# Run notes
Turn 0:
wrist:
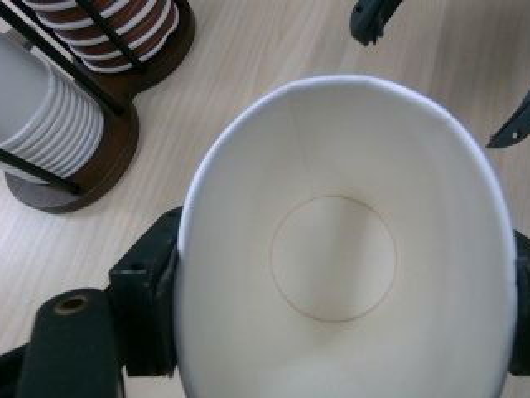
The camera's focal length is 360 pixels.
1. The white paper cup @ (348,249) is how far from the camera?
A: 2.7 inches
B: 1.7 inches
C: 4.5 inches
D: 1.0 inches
C: 4.5 inches
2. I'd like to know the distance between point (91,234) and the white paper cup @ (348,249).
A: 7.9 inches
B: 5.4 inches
A: 7.9 inches
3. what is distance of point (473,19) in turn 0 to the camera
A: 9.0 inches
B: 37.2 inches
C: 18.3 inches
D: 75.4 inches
A: 9.0 inches
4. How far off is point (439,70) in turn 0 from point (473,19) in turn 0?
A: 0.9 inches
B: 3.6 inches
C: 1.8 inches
C: 1.8 inches
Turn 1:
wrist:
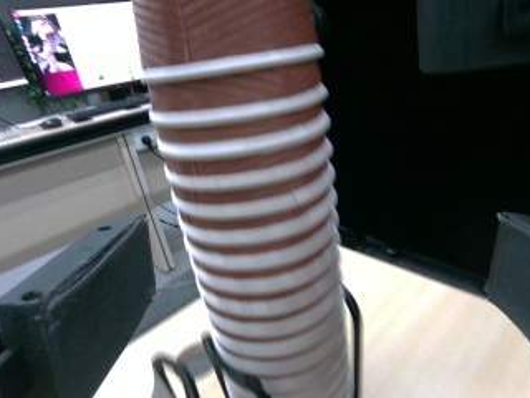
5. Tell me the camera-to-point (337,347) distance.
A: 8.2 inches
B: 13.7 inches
A: 8.2 inches
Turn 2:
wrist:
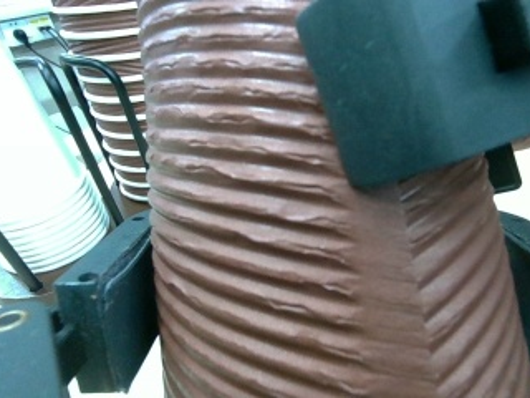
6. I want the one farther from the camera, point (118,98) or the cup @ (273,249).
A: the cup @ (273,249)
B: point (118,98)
B: point (118,98)
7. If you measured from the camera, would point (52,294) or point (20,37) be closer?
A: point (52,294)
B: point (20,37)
A: point (52,294)
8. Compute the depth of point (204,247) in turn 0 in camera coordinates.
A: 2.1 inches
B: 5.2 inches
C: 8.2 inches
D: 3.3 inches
D: 3.3 inches
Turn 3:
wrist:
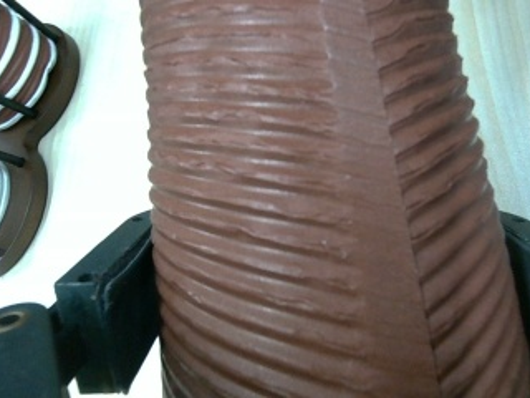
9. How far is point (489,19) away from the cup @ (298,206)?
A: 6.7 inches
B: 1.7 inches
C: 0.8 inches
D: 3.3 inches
A: 6.7 inches
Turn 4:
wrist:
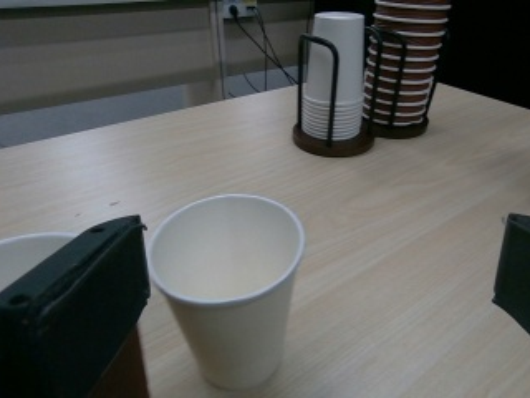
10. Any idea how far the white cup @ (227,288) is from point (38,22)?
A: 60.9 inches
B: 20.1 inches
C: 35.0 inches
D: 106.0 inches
A: 60.9 inches
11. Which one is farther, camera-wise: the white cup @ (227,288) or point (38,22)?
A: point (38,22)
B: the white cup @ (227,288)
A: point (38,22)
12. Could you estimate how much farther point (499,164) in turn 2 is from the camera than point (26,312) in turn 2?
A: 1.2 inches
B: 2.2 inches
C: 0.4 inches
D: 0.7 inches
B: 2.2 inches
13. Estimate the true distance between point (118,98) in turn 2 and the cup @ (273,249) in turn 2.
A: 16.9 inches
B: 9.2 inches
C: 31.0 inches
B: 9.2 inches
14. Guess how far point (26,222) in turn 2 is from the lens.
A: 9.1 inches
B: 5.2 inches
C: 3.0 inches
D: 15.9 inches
A: 9.1 inches
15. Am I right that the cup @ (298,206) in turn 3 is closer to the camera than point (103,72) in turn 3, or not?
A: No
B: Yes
B: Yes
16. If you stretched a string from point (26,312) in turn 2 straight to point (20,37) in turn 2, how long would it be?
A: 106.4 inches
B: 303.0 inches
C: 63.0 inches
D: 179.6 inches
C: 63.0 inches
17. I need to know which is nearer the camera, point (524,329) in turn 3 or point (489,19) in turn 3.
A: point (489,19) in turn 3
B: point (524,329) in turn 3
B: point (524,329) in turn 3
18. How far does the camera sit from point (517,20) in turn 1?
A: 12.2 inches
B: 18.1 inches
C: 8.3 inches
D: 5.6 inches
D: 5.6 inches
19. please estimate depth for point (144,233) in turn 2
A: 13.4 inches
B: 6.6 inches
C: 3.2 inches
C: 3.2 inches
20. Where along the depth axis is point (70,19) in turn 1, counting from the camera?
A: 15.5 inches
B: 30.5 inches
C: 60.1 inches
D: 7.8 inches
C: 60.1 inches
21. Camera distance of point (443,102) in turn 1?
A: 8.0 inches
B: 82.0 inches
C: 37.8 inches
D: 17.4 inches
C: 37.8 inches
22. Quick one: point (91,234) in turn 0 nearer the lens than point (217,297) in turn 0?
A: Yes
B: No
B: No
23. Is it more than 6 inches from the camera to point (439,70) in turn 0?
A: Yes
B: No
A: Yes
